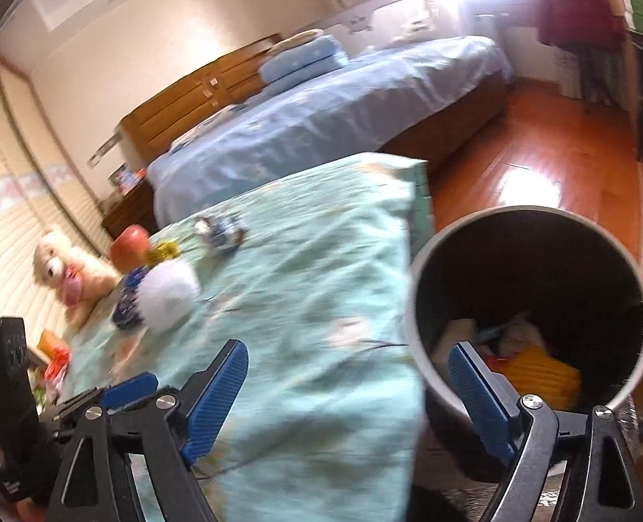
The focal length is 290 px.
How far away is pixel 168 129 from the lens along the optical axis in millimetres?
2042

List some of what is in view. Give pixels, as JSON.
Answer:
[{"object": "plush toy", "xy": [69, 276]}]

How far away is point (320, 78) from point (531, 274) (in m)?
1.549

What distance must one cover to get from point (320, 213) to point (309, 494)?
25.2 centimetres

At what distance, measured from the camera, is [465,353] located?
94mm

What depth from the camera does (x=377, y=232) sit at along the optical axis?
9.88 inches

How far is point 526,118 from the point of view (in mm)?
1185

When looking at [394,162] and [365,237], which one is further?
[394,162]

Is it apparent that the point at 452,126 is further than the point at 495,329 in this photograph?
Yes

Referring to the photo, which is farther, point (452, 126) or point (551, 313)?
point (452, 126)

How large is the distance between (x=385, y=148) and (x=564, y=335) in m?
0.744

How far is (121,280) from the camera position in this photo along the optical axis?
0.482 m

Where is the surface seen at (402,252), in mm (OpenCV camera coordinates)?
(74, -8, 253)

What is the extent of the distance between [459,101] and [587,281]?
110.0 centimetres

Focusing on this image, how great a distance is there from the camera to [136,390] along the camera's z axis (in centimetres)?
18.3

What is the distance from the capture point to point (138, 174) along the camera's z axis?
196.8cm

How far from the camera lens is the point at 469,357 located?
0.091 metres

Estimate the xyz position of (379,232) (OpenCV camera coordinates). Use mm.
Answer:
(52, -26, 252)
